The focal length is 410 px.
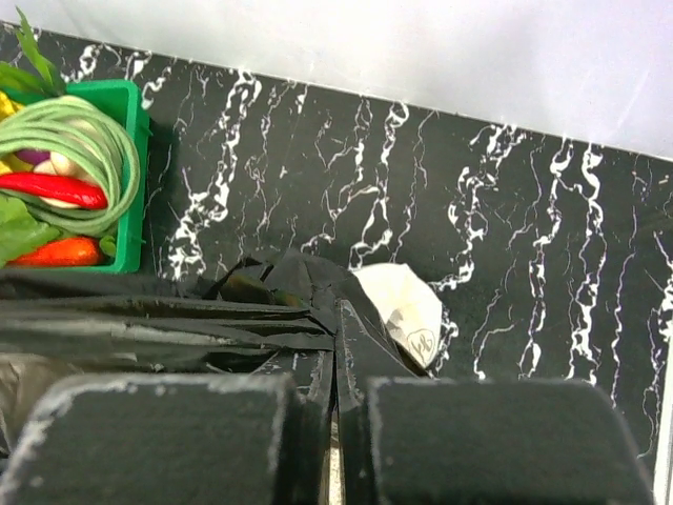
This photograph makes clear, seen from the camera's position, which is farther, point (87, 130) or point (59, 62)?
point (59, 62)

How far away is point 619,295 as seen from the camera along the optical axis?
495 millimetres

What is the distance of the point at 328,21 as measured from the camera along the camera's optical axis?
1.457 feet

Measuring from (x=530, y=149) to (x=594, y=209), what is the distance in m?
0.110

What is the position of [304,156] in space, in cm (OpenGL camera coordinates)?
(-4.8, 13.3, -54.6)

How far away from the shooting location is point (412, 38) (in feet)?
1.437

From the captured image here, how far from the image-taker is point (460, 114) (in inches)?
21.50

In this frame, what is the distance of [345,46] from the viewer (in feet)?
1.569

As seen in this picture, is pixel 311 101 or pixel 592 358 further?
pixel 311 101

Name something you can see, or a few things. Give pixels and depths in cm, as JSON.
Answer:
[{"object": "basket", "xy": [130, 226], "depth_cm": 48.6}, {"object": "roll", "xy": [405, 305], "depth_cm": 40.6}]

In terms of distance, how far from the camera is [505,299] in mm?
500

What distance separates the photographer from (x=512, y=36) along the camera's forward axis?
400 mm

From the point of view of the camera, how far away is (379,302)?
1.332 ft

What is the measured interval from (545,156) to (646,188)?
0.131 m

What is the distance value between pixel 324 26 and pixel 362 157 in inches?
6.27

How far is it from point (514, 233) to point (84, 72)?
63.6 cm

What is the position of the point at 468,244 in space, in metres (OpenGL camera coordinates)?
(0.160, 0.015, -0.515)
